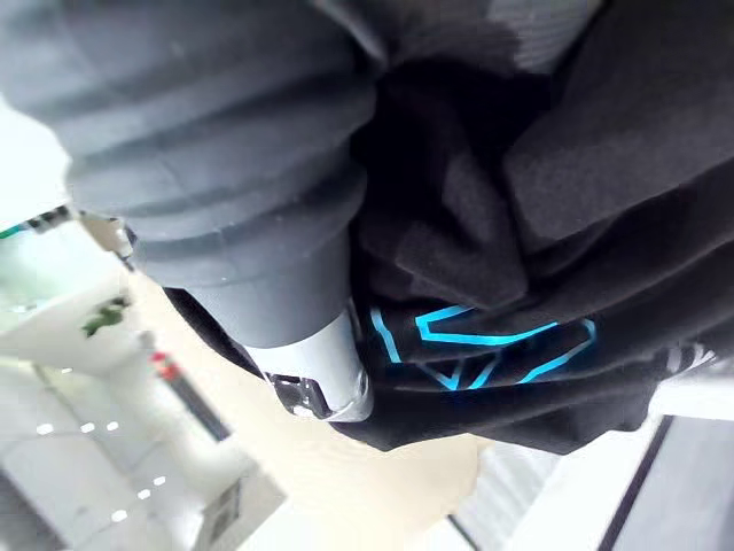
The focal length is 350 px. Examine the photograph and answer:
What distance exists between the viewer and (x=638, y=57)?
4.9 cm

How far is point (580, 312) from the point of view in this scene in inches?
3.06

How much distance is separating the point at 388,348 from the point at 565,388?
6.0 cm

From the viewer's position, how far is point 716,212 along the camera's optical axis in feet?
0.20

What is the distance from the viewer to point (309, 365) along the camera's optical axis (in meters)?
0.08

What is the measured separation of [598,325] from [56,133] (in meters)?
0.12

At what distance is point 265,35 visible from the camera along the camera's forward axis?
1.63 inches

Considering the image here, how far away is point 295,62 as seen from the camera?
0.146 feet

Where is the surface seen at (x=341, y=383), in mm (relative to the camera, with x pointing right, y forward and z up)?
(-4, 85, -24)

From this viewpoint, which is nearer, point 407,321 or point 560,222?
point 560,222

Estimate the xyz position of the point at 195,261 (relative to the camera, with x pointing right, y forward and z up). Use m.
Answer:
(-0.027, 0.058, 0.004)

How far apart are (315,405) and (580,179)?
72 millimetres

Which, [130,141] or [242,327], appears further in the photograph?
[242,327]

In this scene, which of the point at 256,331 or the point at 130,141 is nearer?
the point at 130,141

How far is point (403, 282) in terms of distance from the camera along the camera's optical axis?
0.08 meters

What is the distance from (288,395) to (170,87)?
0.07 m

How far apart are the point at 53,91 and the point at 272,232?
31mm

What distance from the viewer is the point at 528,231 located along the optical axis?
6.4cm

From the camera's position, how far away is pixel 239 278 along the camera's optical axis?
0.06 meters

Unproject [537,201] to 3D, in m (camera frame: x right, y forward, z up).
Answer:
(0.031, 0.060, 0.015)

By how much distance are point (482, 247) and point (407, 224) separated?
0.01m
